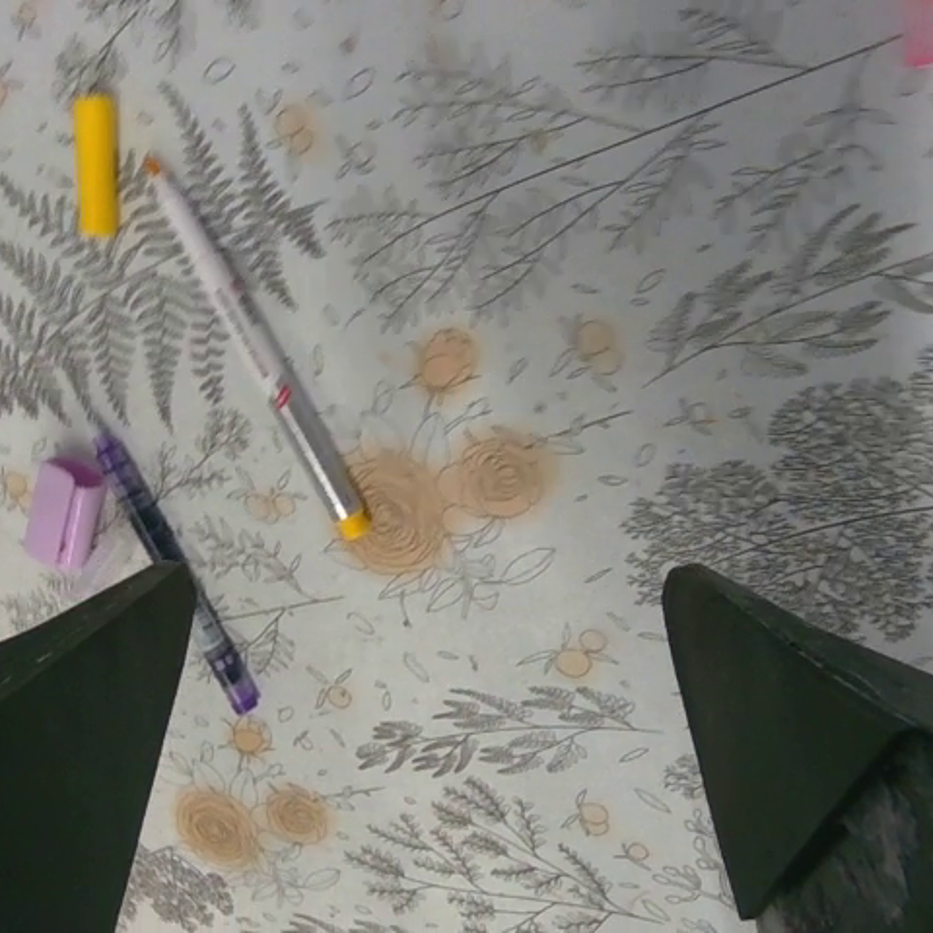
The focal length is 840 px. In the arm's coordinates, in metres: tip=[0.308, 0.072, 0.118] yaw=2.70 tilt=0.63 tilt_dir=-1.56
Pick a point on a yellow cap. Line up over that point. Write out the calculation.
Yellow cap: pixel (94, 107)
Where the gripper would land: (548, 421)
Gap right in the picture ≈ -0.139 m
Gap up in the picture ≈ 0.093 m
Picture right, in the arm's axes = (cos(yaw), sin(yaw)) = (cos(2.70), sin(2.70)) = (-0.904, 0.427)
Picture up, in the arm's axes = (-sin(yaw), cos(yaw)) = (-0.427, -0.904)
Move = gap right × picture right + gap up × picture up = -0.139 × (-0.904, 0.427) + 0.093 × (-0.427, -0.904) = (0.086, -0.143) m
Goal = tip + move = (0.308, 0.072) + (0.086, -0.143) = (0.394, -0.071) m
Distance to move = √(0.086² + (-0.143)²) = 0.167 m
Already lined up (within 0.02 m)? 0.167 ≥ 0.02, so no
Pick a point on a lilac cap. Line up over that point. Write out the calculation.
Lilac cap: pixel (65, 506)
Where the gripper would land: (548, 421)
Gap right in the picture ≈ -0.167 m
Gap up in the picture ≈ -0.037 m
Picture right, in the arm's axes = (cos(yaw), sin(yaw)) = (cos(2.70), sin(2.70)) = (-0.904, 0.427)
Picture up, in the arm's axes = (-sin(yaw), cos(yaw)) = (-0.427, -0.904)
Move = gap right × picture right + gap up × picture up = -0.167 × (-0.904, 0.427) + (-0.037) × (-0.427, -0.904) = (0.167, -0.038) m
Goal = tip + move = (0.308, 0.072) + (0.167, -0.038) = (0.475, 0.034) m
Distance to move = √(0.167² + (-0.038)²) = 0.171 m
Already lined up (within 0.02 m)? 0.171 ≥ 0.02, so no
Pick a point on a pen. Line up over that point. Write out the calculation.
Pen: pixel (306, 428)
Where the gripper would land: (548, 421)
Gap right in the picture ≈ -0.077 m
Gap up in the picture ≈ -0.005 m
Picture right, in the arm's axes = (cos(yaw), sin(yaw)) = (cos(2.70), sin(2.70)) = (-0.904, 0.427)
Picture up, in the arm's axes = (-sin(yaw), cos(yaw)) = (-0.427, -0.904)
Move = gap right × picture right + gap up × picture up = -0.077 × (-0.904, 0.427) + (-0.005) × (-0.427, -0.904) = (0.072, -0.028) m
Goal = tip + move = (0.308, 0.072) + (0.072, -0.028) = (0.380, 0.044) m
Distance to move = √(0.072² + (-0.028)²) = 0.077 m
Already lined up (within 0.02 m)? 0.077 ≥ 0.02, so no
